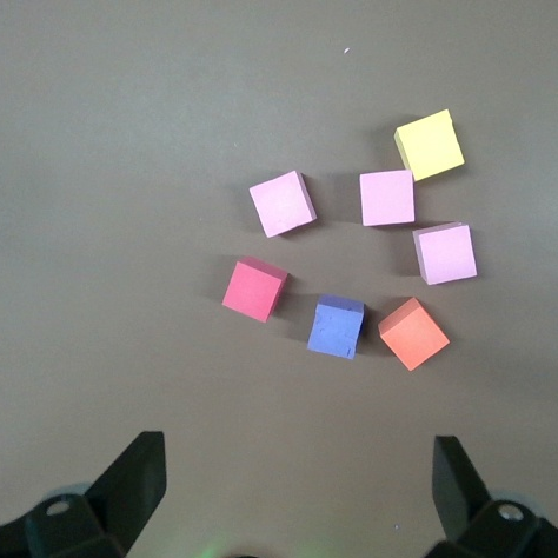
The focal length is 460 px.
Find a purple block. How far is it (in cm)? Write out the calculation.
Pixel: (444, 246)
Endpoints: (440, 226), (451, 280)
Size in pixels = sqrt((451 - 440)**2 + (280 - 226)**2) = 55 px
Actual size ~ 6.6 cm
Distance = focal length * actual size / size in pixels = 460 * 6.6 / 55 = 55.2 cm
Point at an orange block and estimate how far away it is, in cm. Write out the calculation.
Pixel: (410, 332)
Endpoints: (394, 312), (429, 356)
Size in pixels = sqrt((429 - 394)**2 + (356 - 312)**2) = 56 px
Actual size ~ 7.1 cm
Distance = focal length * actual size / size in pixels = 460 * 7.1 / 56 = 58.3 cm
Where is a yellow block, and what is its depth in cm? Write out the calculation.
Pixel: (427, 144)
Endpoints: (419, 119), (438, 172)
Size in pixels = sqrt((438 - 419)**2 + (172 - 119)**2) = 56 px
Actual size ~ 6.3 cm
Distance = focal length * actual size / size in pixels = 460 * 6.3 / 56 = 51.8 cm
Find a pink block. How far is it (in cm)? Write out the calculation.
Pixel: (284, 206)
Endpoints: (274, 179), (292, 229)
Size in pixels = sqrt((292 - 274)**2 + (229 - 179)**2) = 53 px
Actual size ~ 6.2 cm
Distance = focal length * actual size / size in pixels = 460 * 6.2 / 53 = 53.8 cm
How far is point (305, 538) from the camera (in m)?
0.695
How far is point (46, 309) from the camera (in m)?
0.648
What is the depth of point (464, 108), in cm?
56.6
